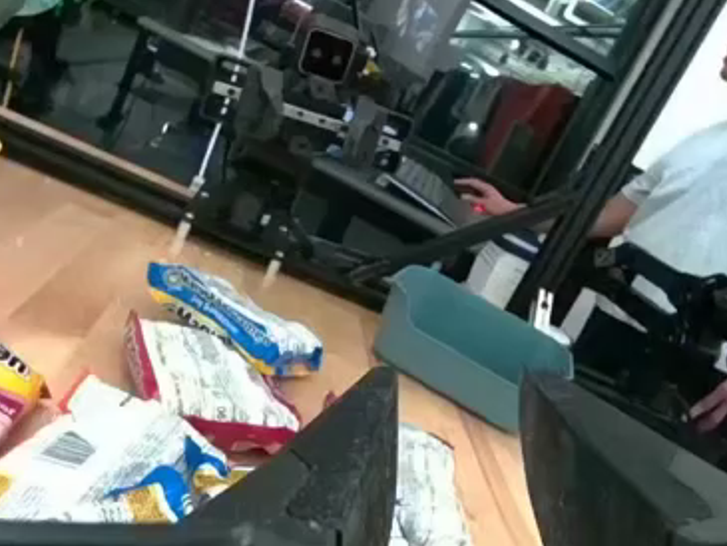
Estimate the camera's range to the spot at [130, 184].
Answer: The camera is 745 mm from the spot at [130, 184].
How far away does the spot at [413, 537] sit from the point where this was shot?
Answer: Maybe 367 mm.
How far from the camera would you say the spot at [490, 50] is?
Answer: Estimated at 3571 mm.
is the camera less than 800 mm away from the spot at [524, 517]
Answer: Yep
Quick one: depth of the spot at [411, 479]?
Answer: It's roughly 403 mm from the lens.
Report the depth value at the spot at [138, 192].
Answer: It's 735 mm away.
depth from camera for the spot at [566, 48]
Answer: Its depth is about 3517 mm.
